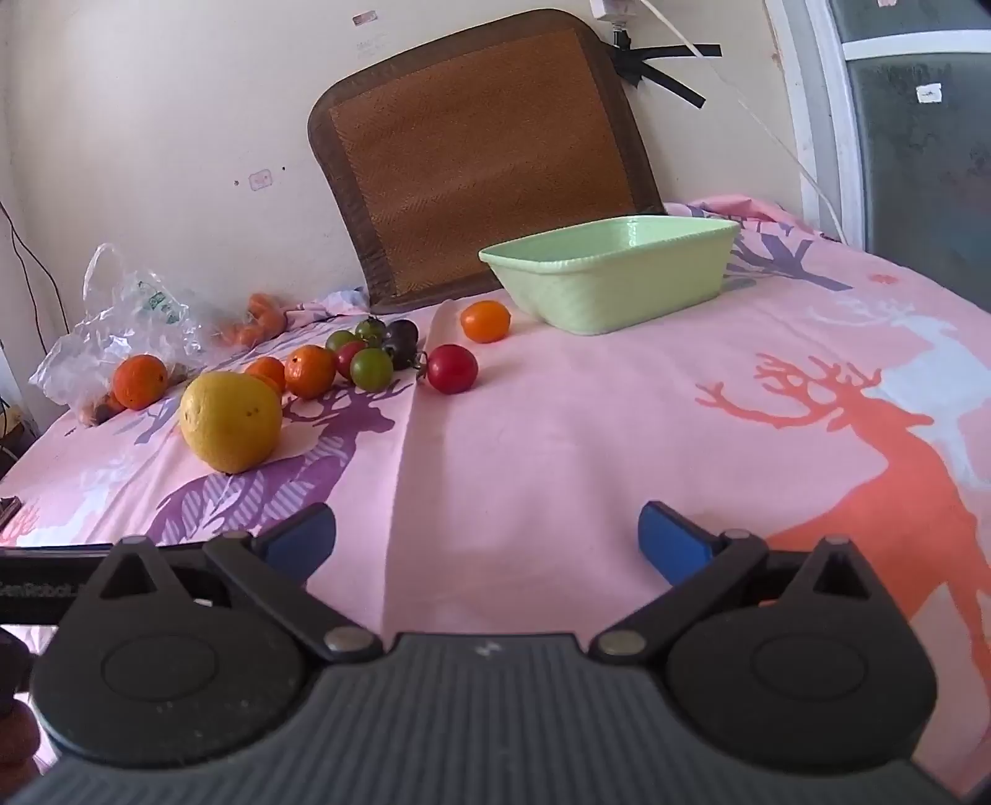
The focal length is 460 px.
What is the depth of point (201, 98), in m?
0.466
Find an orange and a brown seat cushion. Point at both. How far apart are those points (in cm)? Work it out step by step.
Orange: at (311, 367), depth: about 30.6 cm
Brown seat cushion: at (493, 132), depth: about 49.5 cm
Gap across the image: about 32.8 cm
Depth gap = 49.5 - 30.6 = 18.9 cm
Total distance = sqrt(gap across the image^2 + depth gap^2) = sqrt(32.8^2 + 18.9^2) = 37.9 cm
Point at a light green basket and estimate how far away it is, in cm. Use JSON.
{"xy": [611, 275], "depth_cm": 26.6}
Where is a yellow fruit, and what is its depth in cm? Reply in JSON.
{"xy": [228, 412], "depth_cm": 22.3}
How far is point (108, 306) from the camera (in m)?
0.472
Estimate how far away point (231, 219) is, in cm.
55.9
